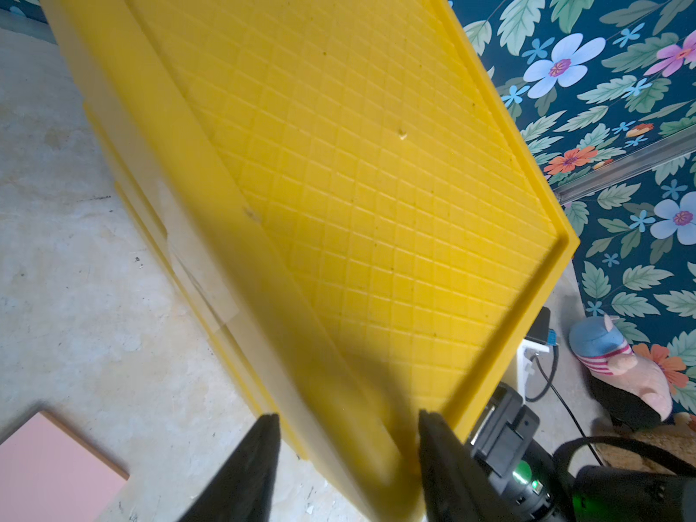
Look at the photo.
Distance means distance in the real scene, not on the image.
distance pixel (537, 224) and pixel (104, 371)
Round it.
I'd say 33 cm.
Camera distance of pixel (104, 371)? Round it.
Maybe 23 cm.
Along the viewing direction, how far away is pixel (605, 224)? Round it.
Pixel (605, 224) sits about 62 cm away.
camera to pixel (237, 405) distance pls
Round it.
That's 27 cm.
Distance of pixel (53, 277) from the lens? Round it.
I'd say 23 cm.
